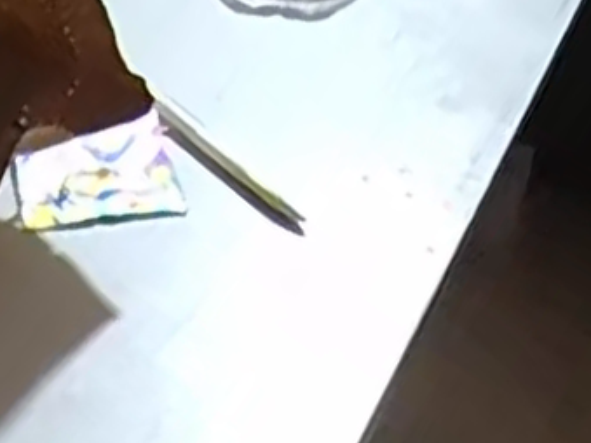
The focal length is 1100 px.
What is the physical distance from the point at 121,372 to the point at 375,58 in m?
0.367

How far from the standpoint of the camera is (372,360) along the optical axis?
0.485 metres

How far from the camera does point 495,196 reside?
149.7 centimetres

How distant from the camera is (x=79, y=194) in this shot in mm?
575

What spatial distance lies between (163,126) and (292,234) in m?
0.116

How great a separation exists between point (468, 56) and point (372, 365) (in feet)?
1.141

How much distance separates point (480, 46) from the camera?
0.777m

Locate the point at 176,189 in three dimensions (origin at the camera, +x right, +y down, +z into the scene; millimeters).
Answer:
(-64, -17, 591)

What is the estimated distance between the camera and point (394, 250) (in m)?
0.559

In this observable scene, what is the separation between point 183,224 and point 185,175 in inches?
1.69

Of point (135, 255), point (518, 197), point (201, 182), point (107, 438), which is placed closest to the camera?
point (107, 438)

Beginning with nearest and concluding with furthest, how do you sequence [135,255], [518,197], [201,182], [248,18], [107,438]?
[107,438], [135,255], [201,182], [248,18], [518,197]

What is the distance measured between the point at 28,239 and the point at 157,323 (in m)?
0.085

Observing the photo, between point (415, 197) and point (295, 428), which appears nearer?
point (295, 428)

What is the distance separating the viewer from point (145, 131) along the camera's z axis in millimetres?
629

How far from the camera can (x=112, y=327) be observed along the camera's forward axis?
0.501 metres

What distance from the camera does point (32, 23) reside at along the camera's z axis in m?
0.547

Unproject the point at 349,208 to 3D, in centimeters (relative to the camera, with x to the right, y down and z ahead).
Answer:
(2.9, -0.7, 59.3)

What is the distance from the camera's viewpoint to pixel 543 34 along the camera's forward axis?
0.772 metres

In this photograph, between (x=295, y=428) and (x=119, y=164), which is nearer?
(x=295, y=428)

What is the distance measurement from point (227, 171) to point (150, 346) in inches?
5.28

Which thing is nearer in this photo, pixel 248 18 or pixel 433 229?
pixel 433 229

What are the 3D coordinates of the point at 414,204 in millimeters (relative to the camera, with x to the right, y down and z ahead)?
(64, -9, 594)
